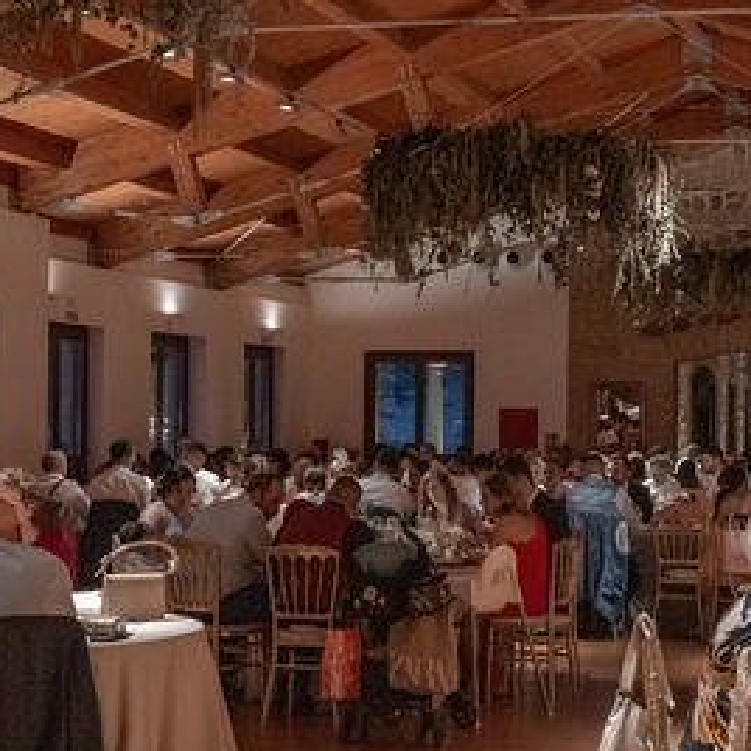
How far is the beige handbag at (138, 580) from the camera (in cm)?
581.2
